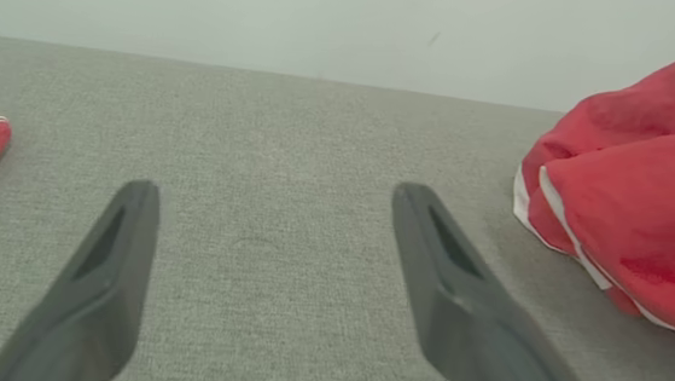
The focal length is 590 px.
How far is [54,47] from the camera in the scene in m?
0.46

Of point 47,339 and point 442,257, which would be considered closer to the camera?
point 47,339

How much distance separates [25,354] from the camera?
6.7 cm

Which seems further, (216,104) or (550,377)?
(216,104)

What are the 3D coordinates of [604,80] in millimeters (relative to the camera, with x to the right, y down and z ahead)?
(315, -132, 734)

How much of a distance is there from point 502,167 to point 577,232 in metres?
0.14

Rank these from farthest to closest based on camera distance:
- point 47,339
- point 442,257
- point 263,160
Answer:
point 263,160 → point 442,257 → point 47,339

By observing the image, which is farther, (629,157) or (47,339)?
(629,157)

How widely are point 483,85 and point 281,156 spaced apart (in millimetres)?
438

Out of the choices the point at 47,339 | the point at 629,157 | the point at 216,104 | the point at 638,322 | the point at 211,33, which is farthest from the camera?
the point at 211,33

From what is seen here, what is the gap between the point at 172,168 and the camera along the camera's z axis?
311 millimetres

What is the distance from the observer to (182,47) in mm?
637

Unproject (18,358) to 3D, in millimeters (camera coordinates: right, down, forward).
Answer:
(-39, 21, 67)

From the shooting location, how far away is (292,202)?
311 millimetres

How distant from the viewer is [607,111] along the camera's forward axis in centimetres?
32.9

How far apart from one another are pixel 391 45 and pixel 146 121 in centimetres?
39.4

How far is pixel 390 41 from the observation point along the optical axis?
26.53 inches

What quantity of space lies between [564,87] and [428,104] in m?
0.33

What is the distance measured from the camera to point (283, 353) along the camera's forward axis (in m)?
0.23

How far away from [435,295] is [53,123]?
1.001ft

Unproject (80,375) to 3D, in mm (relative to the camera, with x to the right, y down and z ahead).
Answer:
(-33, 24, 71)

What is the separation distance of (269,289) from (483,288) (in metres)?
0.18

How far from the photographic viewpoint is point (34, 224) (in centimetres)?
25.4
